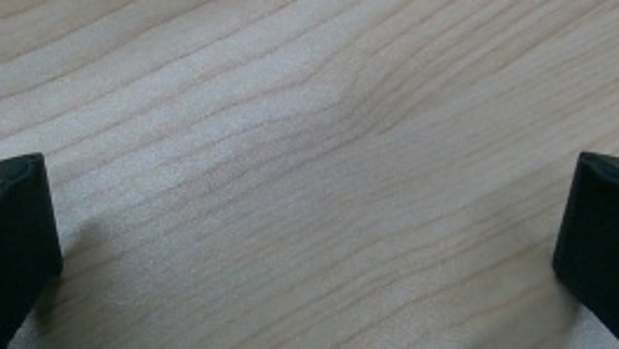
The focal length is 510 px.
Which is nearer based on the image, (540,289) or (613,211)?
(613,211)

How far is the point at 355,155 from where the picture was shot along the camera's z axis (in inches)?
4.21

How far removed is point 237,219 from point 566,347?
0.213ft

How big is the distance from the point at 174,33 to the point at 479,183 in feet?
0.243

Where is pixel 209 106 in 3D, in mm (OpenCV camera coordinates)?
(-22, -15, 108)

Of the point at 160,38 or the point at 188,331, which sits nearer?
the point at 188,331

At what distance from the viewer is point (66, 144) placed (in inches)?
4.02

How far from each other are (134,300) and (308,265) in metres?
0.033

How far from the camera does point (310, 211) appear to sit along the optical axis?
0.332ft

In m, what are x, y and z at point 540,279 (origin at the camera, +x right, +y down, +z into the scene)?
(0.044, 0.020, 0.100)

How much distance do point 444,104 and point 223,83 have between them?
0.048 metres

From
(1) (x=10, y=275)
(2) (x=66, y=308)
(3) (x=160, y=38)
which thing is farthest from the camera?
(3) (x=160, y=38)

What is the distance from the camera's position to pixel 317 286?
9.5 cm

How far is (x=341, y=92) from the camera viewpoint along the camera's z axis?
113 mm

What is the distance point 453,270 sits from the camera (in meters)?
0.099

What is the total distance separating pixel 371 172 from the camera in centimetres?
10.6

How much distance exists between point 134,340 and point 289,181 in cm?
4.2

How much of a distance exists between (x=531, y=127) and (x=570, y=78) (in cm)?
1.7

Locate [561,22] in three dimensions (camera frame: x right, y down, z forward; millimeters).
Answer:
(60, -36, 126)

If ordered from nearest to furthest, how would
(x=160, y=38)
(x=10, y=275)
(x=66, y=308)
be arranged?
1. (x=10, y=275)
2. (x=66, y=308)
3. (x=160, y=38)

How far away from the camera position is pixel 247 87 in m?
0.111

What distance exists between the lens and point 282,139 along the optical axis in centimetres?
10.7

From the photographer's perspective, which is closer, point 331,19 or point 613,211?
point 613,211
